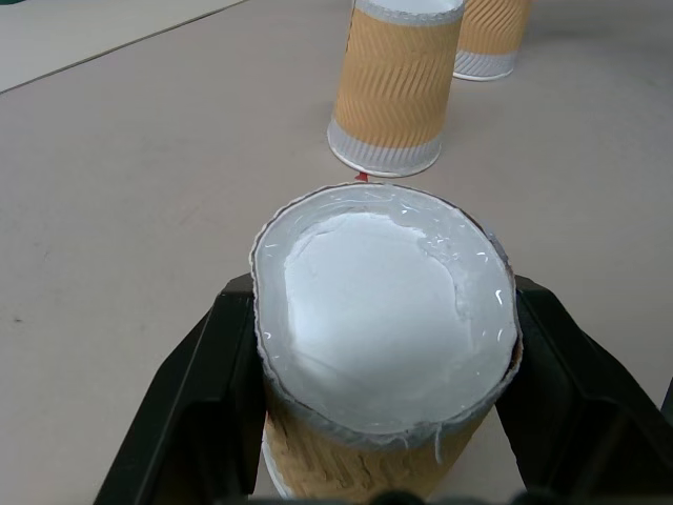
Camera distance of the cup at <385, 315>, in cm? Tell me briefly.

Roughly 7 cm from the viewpoint.

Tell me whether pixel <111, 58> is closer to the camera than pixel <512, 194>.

no

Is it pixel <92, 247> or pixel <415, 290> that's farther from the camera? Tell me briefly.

Farther: pixel <92, 247>

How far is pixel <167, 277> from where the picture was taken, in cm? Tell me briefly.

Roughly 18 cm.

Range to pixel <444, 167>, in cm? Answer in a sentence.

It's 24 cm away.

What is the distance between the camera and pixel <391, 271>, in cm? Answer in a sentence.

It's about 8 cm away.

